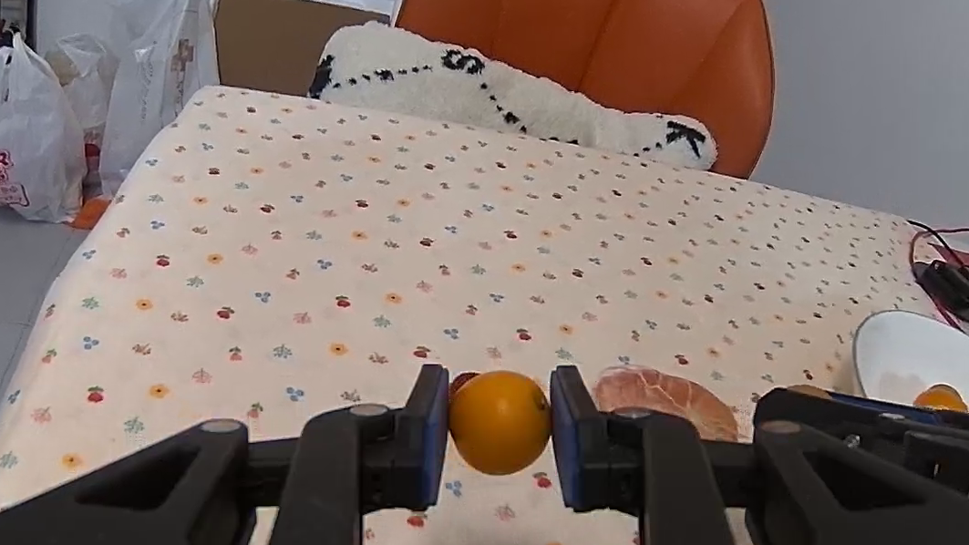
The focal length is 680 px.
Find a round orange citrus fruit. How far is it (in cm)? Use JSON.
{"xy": [499, 411], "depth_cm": 13.6}
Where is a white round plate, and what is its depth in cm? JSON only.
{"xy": [903, 354], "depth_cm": 37.5}
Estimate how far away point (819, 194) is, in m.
1.436
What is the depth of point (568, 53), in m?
0.864
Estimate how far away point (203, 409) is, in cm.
23.4
